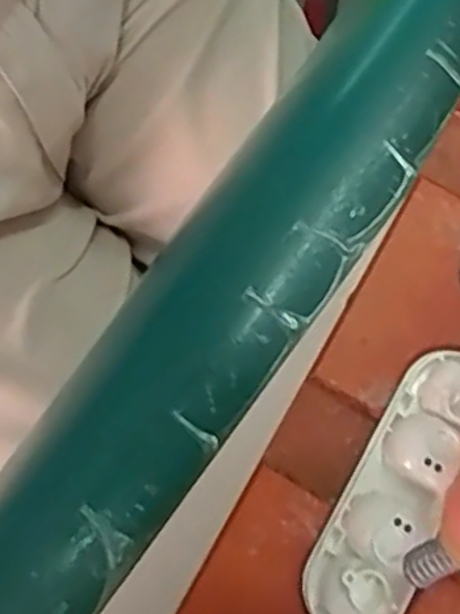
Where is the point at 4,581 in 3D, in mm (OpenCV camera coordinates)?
(-52, 62, 192)

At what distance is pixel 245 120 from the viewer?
37.4 centimetres

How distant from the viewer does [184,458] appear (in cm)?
19.4

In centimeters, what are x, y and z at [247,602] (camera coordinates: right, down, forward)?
(0.4, 6.0, 17.0)

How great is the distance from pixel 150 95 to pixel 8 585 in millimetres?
254

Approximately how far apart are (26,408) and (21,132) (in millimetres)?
119

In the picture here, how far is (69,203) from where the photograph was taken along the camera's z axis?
425 mm

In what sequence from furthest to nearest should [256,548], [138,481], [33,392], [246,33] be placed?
[246,33] > [33,392] > [138,481] > [256,548]

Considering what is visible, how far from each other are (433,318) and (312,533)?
0.05m

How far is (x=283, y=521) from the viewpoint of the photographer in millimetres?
173

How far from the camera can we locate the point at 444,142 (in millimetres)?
189

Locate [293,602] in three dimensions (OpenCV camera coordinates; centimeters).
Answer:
(1.3, 6.0, 17.0)

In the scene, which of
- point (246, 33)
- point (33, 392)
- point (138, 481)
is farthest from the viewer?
point (246, 33)

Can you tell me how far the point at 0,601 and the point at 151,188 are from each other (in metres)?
0.24

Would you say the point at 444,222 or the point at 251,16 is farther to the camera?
the point at 251,16

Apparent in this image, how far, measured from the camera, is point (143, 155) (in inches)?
15.31

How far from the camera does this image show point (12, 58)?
329mm

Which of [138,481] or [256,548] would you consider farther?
[138,481]

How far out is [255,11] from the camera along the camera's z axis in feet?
1.28

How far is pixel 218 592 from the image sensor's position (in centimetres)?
17.0

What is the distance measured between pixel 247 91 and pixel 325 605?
27.1cm

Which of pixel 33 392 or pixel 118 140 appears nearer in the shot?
pixel 33 392

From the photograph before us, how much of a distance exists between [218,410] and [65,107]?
8.25 inches
